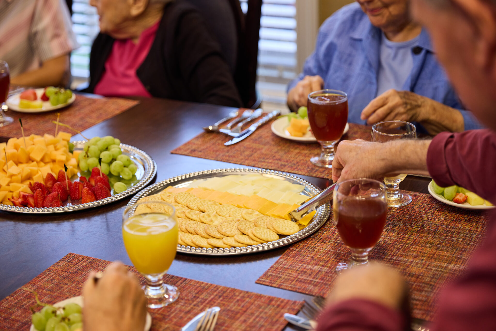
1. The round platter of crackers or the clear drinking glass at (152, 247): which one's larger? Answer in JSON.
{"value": "round platter of crackers"}
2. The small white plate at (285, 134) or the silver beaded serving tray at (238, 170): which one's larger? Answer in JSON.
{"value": "silver beaded serving tray"}
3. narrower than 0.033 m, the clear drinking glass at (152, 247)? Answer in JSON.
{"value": false}
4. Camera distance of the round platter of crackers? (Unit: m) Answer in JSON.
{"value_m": 1.39}
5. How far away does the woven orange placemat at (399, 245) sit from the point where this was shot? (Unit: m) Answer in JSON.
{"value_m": 1.28}
